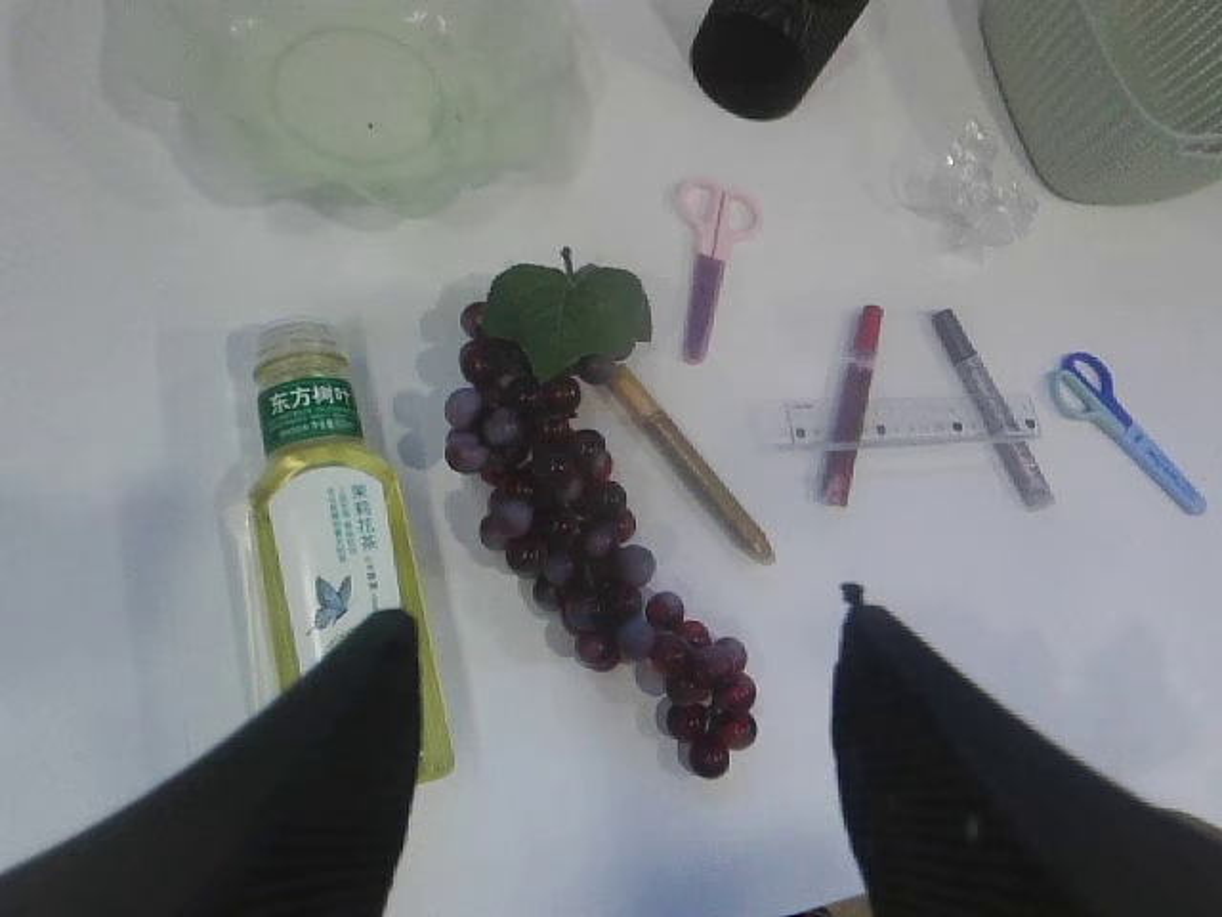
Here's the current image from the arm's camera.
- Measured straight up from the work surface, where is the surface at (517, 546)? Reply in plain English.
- It's 4.2 centimetres up.
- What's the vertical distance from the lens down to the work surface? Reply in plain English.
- The camera is at 43.8 centimetres.
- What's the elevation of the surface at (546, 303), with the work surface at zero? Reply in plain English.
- Its height is 7.8 centimetres.
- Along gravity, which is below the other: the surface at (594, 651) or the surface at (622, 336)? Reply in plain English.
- The surface at (594, 651) is lower.
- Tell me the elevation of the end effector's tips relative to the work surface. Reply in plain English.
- The tips are 32.0 centimetres up.
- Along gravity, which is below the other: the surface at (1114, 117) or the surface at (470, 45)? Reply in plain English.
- The surface at (470, 45) is lower.
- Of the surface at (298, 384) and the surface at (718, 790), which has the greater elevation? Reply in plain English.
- The surface at (298, 384) is higher.
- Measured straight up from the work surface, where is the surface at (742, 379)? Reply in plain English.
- It's 0.0 centimetres up.
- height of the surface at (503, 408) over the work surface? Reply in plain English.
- It's 6.5 centimetres up.
